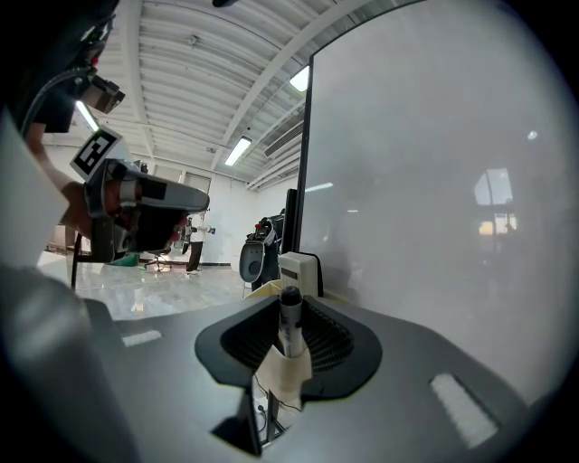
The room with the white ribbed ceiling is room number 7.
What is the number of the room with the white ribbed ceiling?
7
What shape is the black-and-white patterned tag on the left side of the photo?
Square
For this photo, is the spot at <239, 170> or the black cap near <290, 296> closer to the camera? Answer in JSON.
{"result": "black cap near <290, 296>"}
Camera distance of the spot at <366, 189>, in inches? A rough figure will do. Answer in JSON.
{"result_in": 6}
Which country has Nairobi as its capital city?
Kenya
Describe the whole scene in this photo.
A gripper holds a small upright cylinder with a dark top in front of a large glossy white board. On the left, another handheld device with a patterned tag is visible. Behind them is a bright room with a shiny floor, a white ribbed ceiling with lights, and a person standing in the distance.
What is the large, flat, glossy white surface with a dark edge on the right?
A whiteboard
